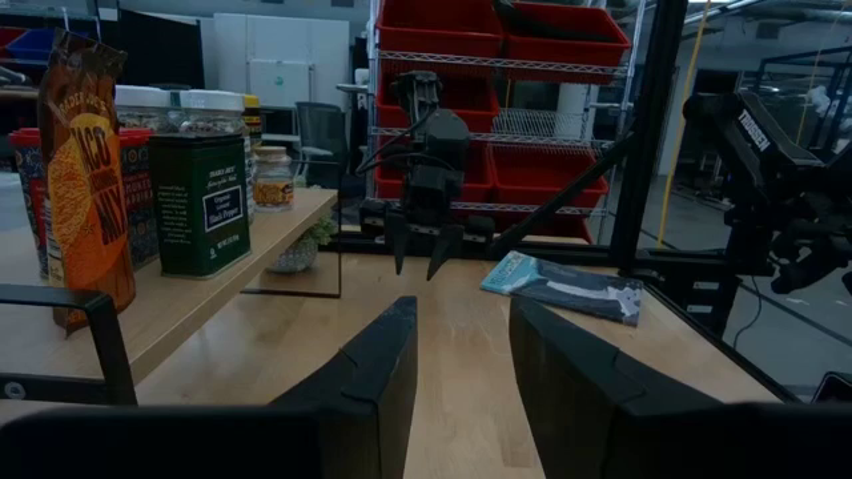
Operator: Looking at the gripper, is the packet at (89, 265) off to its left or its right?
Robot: Left, judging by the image.
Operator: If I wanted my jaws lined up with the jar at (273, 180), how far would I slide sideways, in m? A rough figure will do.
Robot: Approximately 0.16 meters to the left.
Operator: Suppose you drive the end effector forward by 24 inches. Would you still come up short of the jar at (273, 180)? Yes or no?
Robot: No
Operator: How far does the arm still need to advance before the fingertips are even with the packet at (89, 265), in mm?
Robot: Around 77 millimeters forward.
